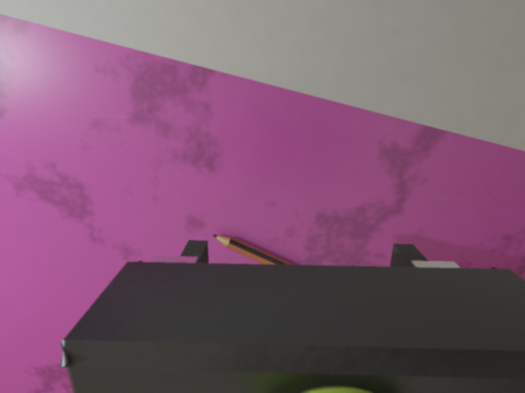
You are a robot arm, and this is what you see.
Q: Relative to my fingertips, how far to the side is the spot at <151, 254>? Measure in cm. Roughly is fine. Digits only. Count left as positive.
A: 12
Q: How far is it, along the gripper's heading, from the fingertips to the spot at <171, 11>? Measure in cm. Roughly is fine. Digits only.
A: 8
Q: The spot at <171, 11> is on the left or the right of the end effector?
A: left
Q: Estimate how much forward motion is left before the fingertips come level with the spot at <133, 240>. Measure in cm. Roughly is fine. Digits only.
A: 9
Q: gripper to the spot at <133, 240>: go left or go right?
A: left
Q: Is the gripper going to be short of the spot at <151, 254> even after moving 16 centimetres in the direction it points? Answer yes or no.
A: No
